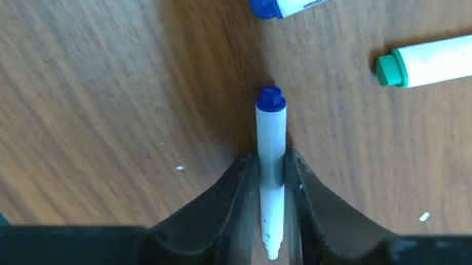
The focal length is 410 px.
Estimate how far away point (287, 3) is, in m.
0.11
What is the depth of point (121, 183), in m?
0.15
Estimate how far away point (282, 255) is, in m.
0.18
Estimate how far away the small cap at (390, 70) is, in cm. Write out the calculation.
Physical size ≈ 1.0 cm
Edge pixels: (386, 55), (394, 86)
Apparent size = sqrt((394 - 386)^2 + (86 - 55)^2) = 32 px
Distance from the camera = focal length * physical size / apparent size = 410 * 1.0 / 32 = 12.8 cm
